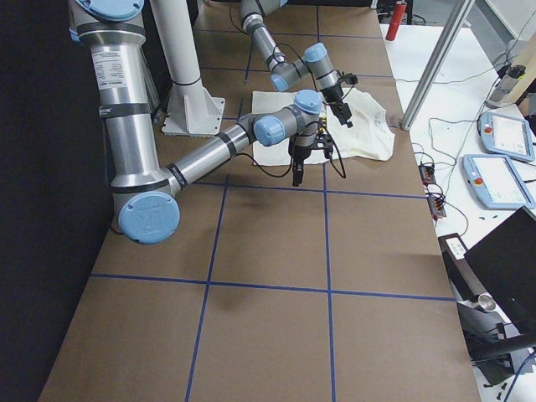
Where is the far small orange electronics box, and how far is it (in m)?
(426, 172), 1.380 m
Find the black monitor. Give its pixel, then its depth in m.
(504, 260), 0.865 m
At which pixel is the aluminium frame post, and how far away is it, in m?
(456, 21), 1.038 m
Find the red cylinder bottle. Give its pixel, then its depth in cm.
(399, 12), 194.6 cm
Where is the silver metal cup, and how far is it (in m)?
(486, 300), 1.068 m
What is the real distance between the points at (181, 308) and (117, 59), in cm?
73.1
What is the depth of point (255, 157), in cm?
133.4
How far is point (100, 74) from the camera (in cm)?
56.8
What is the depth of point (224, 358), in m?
0.893
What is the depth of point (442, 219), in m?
1.282
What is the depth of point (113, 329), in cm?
93.9
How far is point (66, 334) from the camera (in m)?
0.943
